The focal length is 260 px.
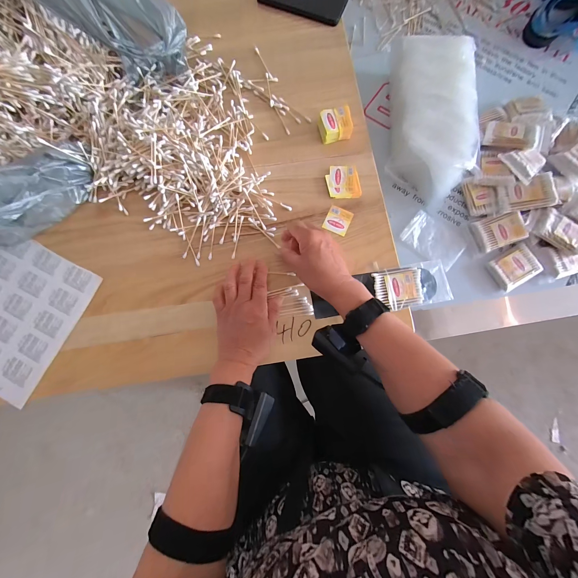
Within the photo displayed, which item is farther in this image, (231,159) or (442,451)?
(231,159)

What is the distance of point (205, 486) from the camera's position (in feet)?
0.826

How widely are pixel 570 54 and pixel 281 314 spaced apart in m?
0.760

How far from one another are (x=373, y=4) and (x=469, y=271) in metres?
0.586

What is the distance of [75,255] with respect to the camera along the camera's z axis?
1.338 feet

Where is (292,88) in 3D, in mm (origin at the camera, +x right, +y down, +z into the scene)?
(6, -355, 453)

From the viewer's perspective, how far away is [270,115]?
441 mm

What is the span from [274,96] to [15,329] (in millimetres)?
560

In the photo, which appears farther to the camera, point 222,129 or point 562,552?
point 222,129

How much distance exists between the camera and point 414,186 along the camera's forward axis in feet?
1.581

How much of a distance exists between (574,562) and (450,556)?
0.198 feet

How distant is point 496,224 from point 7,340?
815mm

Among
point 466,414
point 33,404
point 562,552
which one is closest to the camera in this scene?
point 562,552

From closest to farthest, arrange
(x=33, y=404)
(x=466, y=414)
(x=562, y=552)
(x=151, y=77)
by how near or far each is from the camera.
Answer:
(x=562, y=552) → (x=466, y=414) → (x=33, y=404) → (x=151, y=77)

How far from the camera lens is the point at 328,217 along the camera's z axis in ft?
1.373

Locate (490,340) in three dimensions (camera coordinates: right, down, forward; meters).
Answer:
(0.707, 0.180, 0.898)

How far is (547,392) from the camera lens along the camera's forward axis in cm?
88.4

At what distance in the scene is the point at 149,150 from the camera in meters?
0.387

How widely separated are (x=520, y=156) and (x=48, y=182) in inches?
29.00

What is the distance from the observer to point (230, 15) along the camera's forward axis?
1.545ft

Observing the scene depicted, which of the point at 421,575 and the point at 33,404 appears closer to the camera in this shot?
the point at 421,575

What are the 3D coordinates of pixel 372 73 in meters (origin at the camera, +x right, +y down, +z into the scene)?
(0.168, -0.436, 0.517)

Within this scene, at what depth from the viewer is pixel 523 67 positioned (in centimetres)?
50.8
